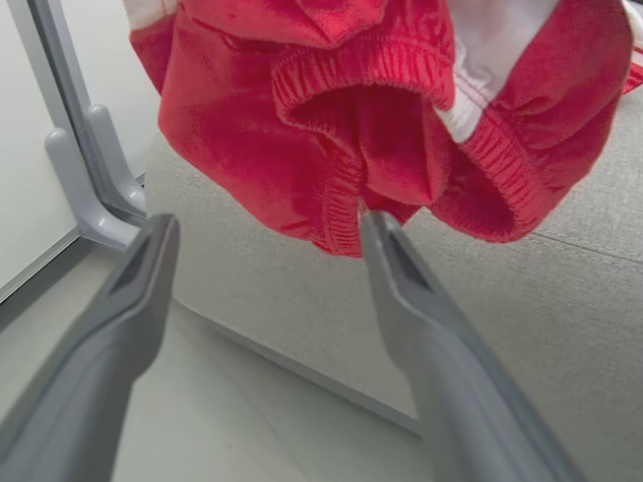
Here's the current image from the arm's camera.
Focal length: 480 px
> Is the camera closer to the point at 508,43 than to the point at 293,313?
yes
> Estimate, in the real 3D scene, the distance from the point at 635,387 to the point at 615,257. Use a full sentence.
Between the point at 635,387 and the point at 615,257, the distance is 8.4 cm.
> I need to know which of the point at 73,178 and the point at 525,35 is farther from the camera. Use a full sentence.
Comparing the point at 73,178 with the point at 525,35, the object at greater depth is the point at 73,178.
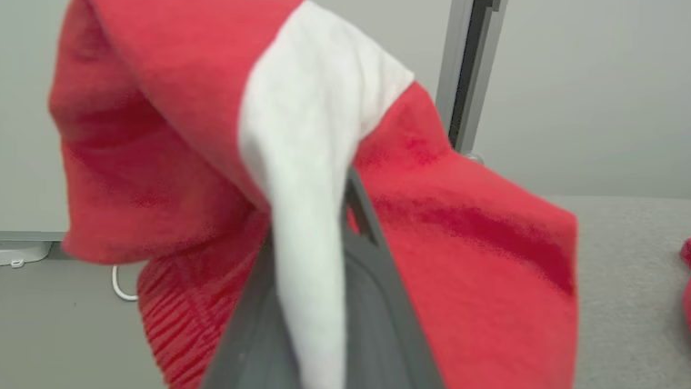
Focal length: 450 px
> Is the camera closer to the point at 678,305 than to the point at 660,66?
yes
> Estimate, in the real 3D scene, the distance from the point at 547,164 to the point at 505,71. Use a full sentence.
Between the point at 547,164 and the point at 505,71, the distance is 19.0 cm.
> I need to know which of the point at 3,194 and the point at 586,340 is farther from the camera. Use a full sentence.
Comparing the point at 3,194 with the point at 586,340, the object at greater depth is the point at 3,194.
